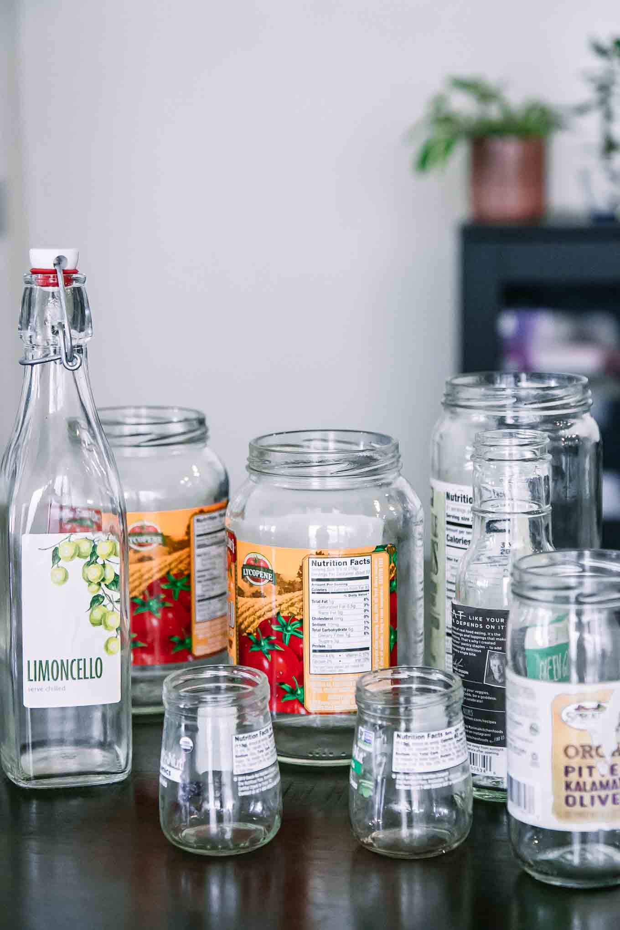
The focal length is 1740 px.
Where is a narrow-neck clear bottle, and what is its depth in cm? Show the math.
Location: (490, 580)
Opposite edges: (476, 795), (512, 430)
Size in the image = sqrt((512 - 476)**2 + (795 - 430)**2) = 367 px
Actual size ~ 20.7 cm
Distance = focal length * actual size / size in the image = 1740 * 20.7 / 367 = 98.1 cm
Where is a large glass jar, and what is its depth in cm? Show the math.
Location: (324, 577)
Opposite edges: (313, 762), (330, 430)
Size in the image = sqrt((330 - 313)**2 + (762 - 430)**2) = 332 px
Actual size ~ 19.6 cm
Distance = focal length * actual size / size in the image = 1740 * 19.6 / 332 = 102.7 cm
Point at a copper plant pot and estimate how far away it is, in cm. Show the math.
Location: (508, 178)
Opposite edges: (506, 220), (509, 136)
Size in the image = sqrt((509 - 506)**2 + (220 - 136)**2) = 84 px
Actual size ~ 14.9 cm
Distance = focal length * actual size / size in the image = 1740 * 14.9 / 84 = 308.6 cm
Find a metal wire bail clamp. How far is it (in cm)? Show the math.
Location: (62, 328)
Opposite edges: (62, 255), (63, 365)
Size in the image = sqrt((63 - 62)**2 + (365 - 255)**2) = 110 px
Actual size ~ 6.3 cm
Distance = focal length * actual size / size in the image = 1740 * 6.3 / 110 = 99.7 cm
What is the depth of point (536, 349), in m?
3.026
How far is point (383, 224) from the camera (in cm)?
333.8
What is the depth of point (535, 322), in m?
3.031
